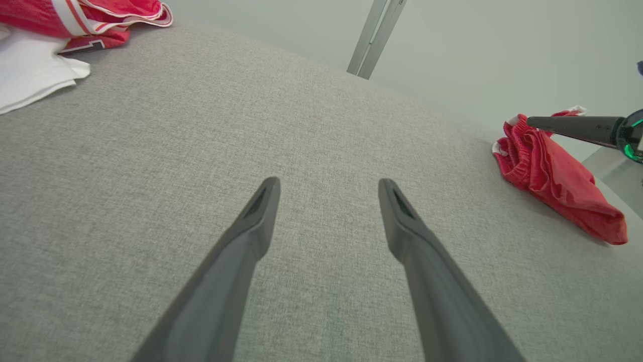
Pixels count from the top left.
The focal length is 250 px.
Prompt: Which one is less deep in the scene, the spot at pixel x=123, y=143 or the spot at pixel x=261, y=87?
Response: spot at pixel x=123, y=143

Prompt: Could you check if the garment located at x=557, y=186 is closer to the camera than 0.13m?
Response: no

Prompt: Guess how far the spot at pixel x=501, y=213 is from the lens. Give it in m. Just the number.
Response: 0.25

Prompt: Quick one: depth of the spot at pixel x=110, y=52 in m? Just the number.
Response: 0.25

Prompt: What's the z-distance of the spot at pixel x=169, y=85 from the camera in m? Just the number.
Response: 0.23

